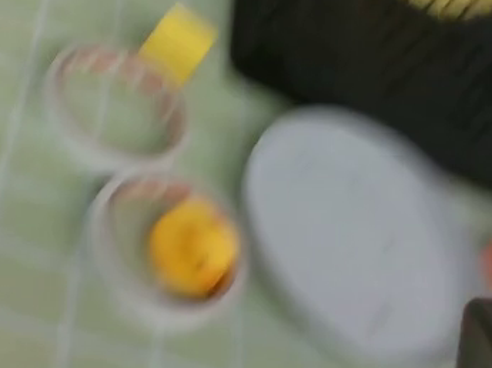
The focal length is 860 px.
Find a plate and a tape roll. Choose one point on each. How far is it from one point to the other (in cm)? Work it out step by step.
Plate: pixel (364, 250), depth ≈ 56.9 cm
Tape roll: pixel (94, 60), depth ≈ 53.2 cm
Gap in the image plane ≈ 21.2 cm
Depth gap = 56.9 - 53.2 = 3.7 cm
Total distance = √(gap in the image plane² + depth gap²) = √(21.2² + 3.7²) = 21.5 cm
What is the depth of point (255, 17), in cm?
61.2
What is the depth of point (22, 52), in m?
0.515
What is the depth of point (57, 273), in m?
0.440
